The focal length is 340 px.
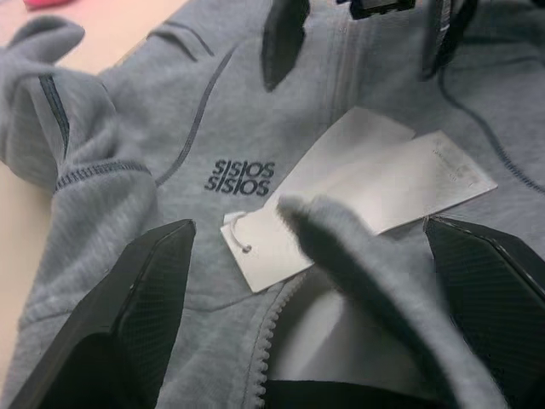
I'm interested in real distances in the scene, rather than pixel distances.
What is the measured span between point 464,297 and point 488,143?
0.082 meters

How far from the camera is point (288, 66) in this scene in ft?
0.536

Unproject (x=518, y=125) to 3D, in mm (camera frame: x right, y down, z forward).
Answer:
(100, -32, 134)

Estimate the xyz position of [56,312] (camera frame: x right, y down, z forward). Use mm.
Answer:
(-67, 34, 104)

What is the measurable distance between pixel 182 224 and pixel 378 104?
0.125 metres

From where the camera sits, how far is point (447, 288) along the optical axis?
86 mm

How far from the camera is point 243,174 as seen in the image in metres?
0.167

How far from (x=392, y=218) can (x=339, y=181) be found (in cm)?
3.2

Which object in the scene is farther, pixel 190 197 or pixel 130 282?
pixel 190 197

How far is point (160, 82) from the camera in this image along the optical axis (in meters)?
0.217

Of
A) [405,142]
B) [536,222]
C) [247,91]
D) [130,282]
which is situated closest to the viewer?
[130,282]

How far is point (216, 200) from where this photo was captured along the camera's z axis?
159 mm

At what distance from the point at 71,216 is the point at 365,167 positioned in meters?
0.119

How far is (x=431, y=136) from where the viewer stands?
145mm

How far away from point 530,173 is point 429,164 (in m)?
0.034

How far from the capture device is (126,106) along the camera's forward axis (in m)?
0.204

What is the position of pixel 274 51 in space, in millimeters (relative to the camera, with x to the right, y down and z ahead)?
(1, -71, 155)

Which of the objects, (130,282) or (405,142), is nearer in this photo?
(130,282)

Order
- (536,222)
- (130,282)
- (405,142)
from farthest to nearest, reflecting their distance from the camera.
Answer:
(405,142)
(536,222)
(130,282)

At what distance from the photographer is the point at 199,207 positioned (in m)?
0.157

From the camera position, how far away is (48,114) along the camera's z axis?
0.152m
